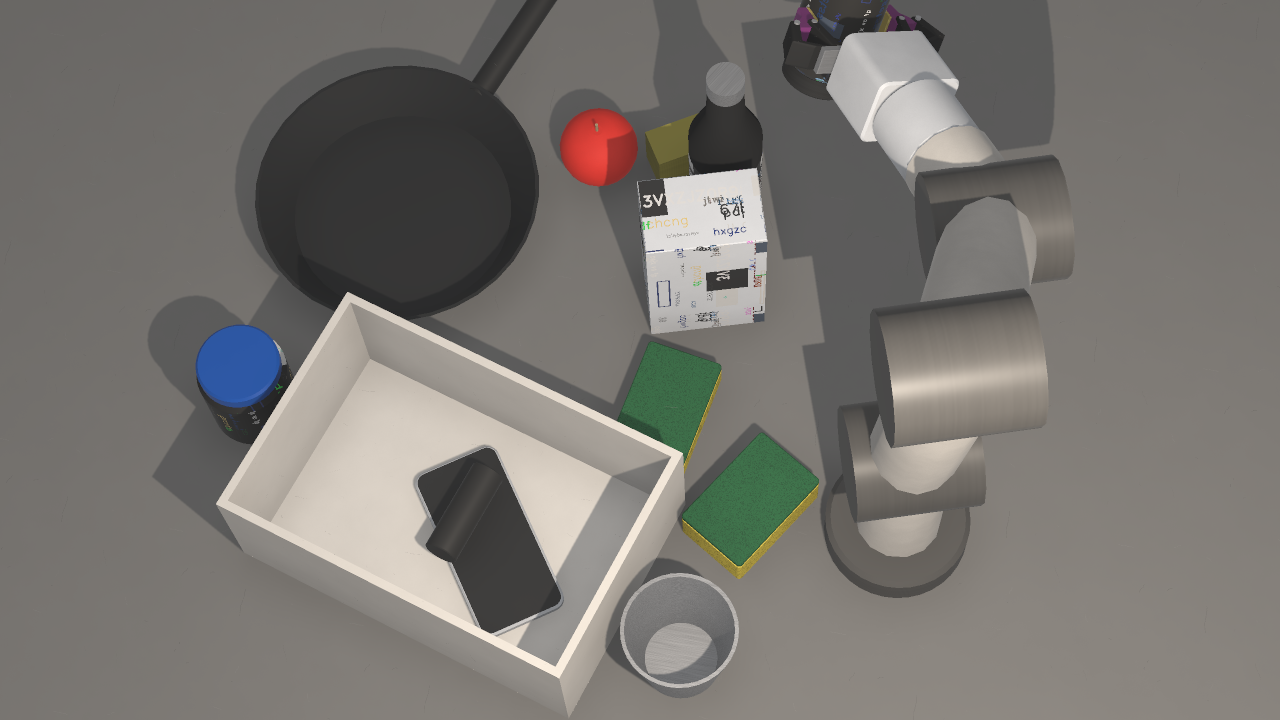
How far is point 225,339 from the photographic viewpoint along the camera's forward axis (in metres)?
1.95

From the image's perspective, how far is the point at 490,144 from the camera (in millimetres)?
2107

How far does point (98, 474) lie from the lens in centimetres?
201.2

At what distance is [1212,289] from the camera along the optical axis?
2.04 m

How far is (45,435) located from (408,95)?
423 mm

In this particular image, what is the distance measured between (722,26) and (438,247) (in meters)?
0.33

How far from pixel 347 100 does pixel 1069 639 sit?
762 millimetres

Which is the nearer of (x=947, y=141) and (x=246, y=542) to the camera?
(x=947, y=141)

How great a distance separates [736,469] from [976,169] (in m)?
0.37

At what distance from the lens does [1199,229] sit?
6.774ft

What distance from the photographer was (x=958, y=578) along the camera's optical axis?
1.95 metres

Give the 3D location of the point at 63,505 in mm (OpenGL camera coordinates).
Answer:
(-473, -119, -2002)

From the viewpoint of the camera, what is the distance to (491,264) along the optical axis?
2069mm

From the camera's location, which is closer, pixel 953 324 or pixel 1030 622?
pixel 953 324

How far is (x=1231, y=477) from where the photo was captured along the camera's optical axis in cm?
197.9

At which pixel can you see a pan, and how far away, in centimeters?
(402, 184), 210.1 centimeters

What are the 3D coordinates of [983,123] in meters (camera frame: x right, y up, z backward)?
(0.297, 0.205, -2.110)

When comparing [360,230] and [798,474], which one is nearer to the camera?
[798,474]

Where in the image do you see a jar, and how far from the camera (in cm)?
(242, 379), 193.7 cm
